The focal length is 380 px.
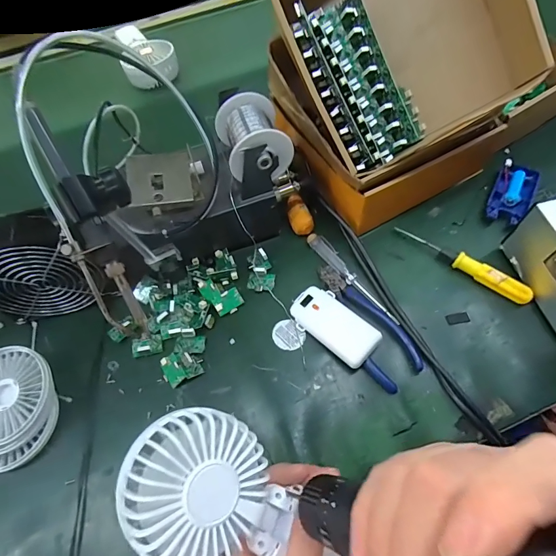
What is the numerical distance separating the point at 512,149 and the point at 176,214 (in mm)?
449

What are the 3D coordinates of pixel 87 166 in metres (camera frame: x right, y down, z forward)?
(-0.195, -0.114, 0.385)

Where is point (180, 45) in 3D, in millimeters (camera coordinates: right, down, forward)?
(-192, -459, 744)

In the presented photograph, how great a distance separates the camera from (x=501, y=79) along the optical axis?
15.73 inches

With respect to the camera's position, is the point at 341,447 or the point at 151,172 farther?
the point at 151,172

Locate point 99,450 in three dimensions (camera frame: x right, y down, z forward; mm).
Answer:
(-169, 163, 357)

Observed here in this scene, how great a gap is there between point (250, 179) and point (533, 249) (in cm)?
29.6

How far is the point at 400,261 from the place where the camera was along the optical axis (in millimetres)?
432

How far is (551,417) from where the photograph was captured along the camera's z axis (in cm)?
61.0

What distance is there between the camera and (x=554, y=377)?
0.36 metres

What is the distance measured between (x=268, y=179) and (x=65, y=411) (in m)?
0.31

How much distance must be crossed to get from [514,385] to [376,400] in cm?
13.4

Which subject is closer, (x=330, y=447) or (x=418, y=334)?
(x=330, y=447)

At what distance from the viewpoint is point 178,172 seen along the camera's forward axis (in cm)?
40.0

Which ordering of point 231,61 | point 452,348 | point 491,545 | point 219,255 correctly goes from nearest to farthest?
point 491,545 < point 452,348 < point 219,255 < point 231,61

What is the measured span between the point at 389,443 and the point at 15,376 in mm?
359

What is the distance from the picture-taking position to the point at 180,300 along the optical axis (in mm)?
415

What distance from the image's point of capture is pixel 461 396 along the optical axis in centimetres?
34.9

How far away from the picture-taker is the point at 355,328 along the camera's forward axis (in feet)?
1.24

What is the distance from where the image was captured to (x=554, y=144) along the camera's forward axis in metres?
0.51

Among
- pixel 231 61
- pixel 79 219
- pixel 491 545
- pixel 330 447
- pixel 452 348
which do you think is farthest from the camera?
pixel 231 61

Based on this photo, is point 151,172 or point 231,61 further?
point 231,61

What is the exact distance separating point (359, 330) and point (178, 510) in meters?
0.23
